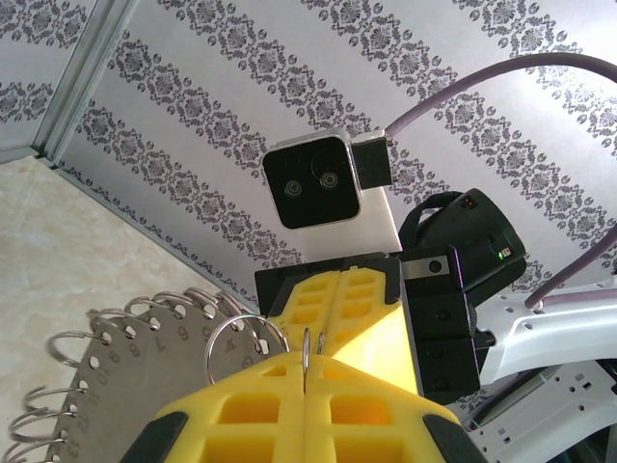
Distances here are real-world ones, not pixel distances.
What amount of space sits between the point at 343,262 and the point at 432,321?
0.051 m

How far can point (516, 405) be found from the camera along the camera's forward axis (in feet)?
1.446

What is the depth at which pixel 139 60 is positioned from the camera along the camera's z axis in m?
0.624

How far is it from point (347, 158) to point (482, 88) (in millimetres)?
526

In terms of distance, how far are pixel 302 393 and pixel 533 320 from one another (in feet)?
0.973

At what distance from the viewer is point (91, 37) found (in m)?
0.594

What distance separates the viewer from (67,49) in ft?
1.916

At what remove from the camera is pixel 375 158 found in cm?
17.9

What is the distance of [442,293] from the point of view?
0.607 feet

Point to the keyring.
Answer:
(285, 334)

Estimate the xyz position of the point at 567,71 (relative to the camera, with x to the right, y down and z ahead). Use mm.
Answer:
(404, -248, 571)

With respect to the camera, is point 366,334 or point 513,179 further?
point 513,179

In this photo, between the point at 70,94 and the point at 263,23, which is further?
the point at 70,94

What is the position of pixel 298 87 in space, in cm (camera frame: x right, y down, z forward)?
(-0.6, -24.0, 61.7)

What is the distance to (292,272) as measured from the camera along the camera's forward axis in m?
0.194

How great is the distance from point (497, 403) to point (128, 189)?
0.866 meters

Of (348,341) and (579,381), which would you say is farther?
(579,381)

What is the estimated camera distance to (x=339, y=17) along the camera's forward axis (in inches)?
22.59
